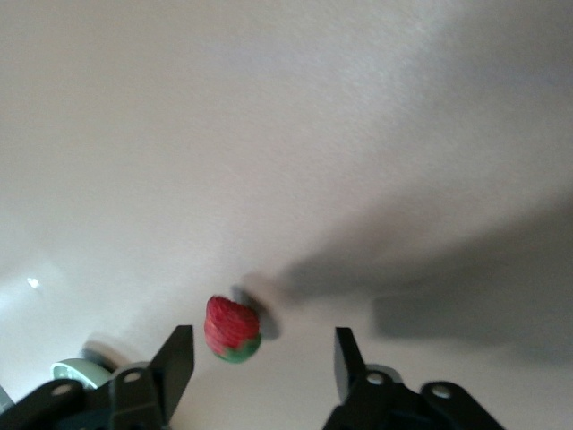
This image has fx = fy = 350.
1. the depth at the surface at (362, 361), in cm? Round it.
About 12 cm
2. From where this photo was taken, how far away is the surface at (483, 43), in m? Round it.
About 0.10 m
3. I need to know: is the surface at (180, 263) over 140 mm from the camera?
Yes
